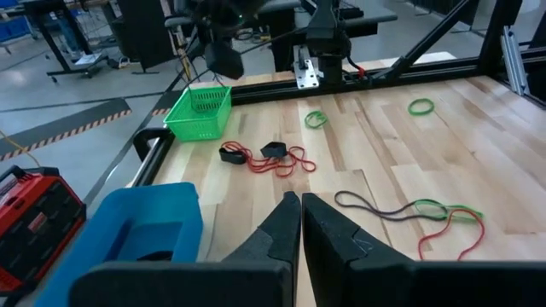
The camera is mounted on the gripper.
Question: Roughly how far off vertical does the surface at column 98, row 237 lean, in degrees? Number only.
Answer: 3

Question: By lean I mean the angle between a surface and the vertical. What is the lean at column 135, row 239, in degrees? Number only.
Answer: 85

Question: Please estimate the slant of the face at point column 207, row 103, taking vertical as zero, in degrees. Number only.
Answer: 15

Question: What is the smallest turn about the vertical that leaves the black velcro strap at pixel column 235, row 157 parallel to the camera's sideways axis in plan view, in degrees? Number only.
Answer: 18

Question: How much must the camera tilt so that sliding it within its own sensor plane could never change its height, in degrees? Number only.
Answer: 53

